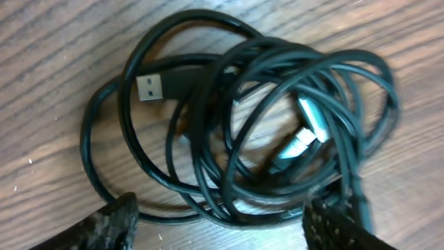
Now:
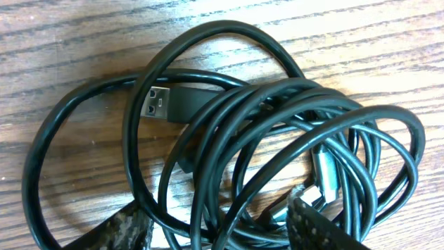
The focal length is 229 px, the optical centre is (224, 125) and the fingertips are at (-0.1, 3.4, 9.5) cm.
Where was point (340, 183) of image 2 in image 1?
[328, 124]
